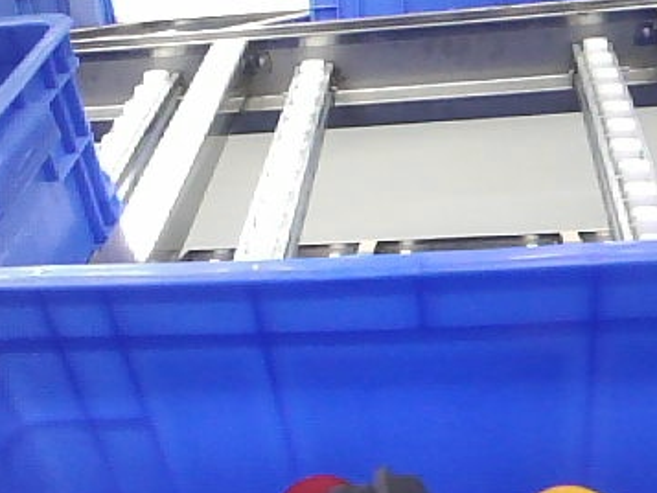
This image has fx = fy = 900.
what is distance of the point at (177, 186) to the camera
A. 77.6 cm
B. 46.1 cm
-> A
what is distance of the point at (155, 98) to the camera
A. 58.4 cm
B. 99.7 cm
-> B
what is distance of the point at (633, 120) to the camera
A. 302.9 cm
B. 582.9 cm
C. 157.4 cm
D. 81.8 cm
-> D
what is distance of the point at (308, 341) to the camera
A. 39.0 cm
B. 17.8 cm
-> A
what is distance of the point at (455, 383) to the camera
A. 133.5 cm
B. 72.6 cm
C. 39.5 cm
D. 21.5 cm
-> C
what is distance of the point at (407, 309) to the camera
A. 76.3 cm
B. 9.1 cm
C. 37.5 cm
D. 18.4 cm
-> C
